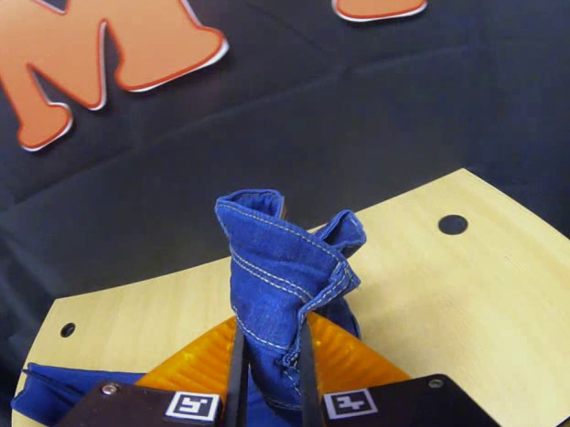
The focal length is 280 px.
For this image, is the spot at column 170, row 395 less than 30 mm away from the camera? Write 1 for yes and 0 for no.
0
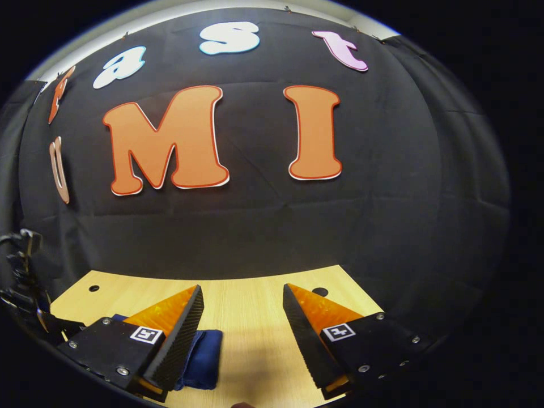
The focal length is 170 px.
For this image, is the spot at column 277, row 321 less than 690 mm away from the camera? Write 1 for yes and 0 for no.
1
